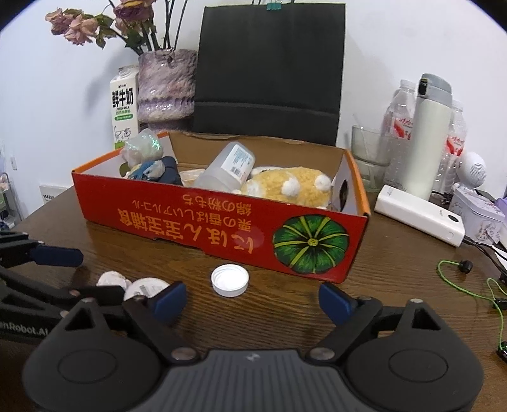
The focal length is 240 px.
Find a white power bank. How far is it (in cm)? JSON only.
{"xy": [418, 215], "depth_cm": 27.5}
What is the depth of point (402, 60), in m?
0.318
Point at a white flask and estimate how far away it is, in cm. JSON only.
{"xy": [428, 139], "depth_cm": 27.6}
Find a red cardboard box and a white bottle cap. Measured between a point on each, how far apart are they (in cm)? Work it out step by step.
Red cardboard box: at (222, 228), depth ~ 19.6 cm
White bottle cap: at (230, 280), depth ~ 18.4 cm
Gap across the image ~ 4.2 cm
Depth gap = 19.6 - 18.4 = 1.2 cm
Total distance = sqrt(gap across the image**2 + depth gap**2) = sqrt(4.2**2 + 1.2**2) = 4.4 cm
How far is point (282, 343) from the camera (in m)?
0.150
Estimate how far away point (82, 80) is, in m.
0.487
